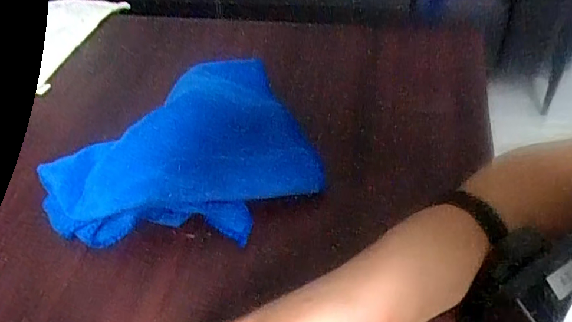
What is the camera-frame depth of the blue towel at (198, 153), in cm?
38.4
